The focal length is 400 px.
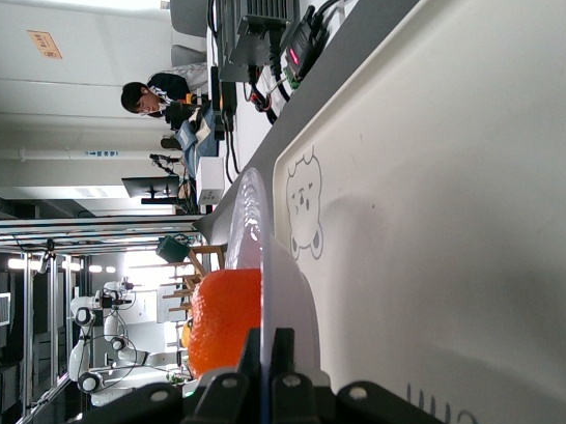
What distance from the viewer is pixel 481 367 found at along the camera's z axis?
16.2cm

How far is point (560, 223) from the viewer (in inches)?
5.01

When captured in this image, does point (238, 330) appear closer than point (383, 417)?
No

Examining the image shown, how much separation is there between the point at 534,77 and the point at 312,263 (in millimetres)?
250

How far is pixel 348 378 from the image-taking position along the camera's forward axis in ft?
0.942

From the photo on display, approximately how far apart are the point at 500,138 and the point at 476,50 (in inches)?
1.55

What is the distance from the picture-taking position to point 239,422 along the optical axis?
0.102 m

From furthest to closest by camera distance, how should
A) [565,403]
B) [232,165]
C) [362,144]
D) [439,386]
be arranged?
[232,165] > [362,144] > [439,386] > [565,403]

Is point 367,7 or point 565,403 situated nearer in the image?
point 565,403

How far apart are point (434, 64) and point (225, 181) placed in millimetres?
941

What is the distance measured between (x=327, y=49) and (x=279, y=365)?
0.903 feet

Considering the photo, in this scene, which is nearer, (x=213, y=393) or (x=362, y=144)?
(x=213, y=393)

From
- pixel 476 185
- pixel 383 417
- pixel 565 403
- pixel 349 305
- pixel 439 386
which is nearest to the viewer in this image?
pixel 383 417

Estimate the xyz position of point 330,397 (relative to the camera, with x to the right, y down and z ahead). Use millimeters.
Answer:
(14, 55, 117)

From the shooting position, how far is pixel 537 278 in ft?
0.446

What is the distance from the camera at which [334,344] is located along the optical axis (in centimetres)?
31.2

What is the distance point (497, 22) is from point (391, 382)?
0.624 ft

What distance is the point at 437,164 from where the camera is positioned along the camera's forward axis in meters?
0.187

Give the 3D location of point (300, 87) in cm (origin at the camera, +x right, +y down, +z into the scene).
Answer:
(1.7, -12.6, 40.8)

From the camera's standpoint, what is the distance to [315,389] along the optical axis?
123 millimetres

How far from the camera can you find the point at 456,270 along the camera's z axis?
0.576ft

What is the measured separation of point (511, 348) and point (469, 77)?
0.358 feet

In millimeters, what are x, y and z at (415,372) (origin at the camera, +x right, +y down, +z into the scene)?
(69, 84, 208)
